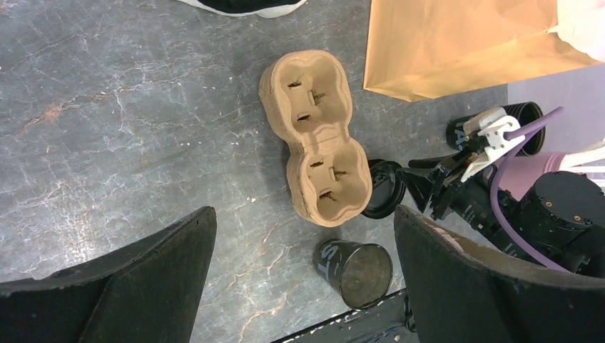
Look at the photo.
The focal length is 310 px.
**Is the black lid seen at (387, 185) less than 290 mm from the gripper's fingertips?**
Nope.

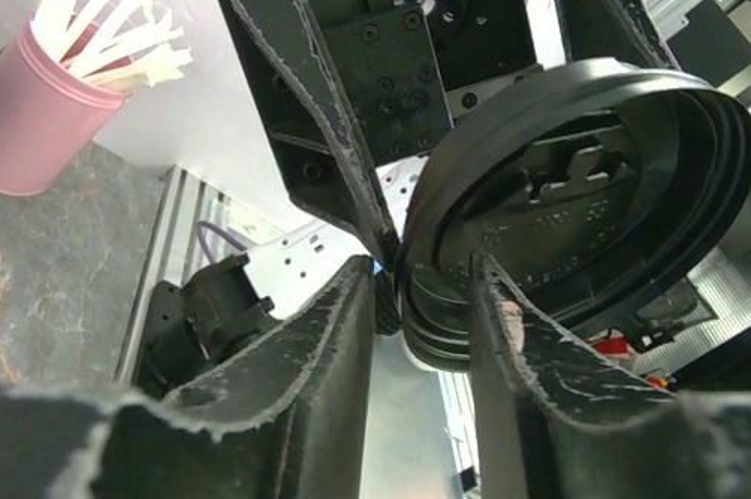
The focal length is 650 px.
**Is the lid seen at (585, 183) less than 94 mm from the gripper's fingertips?**
Yep.

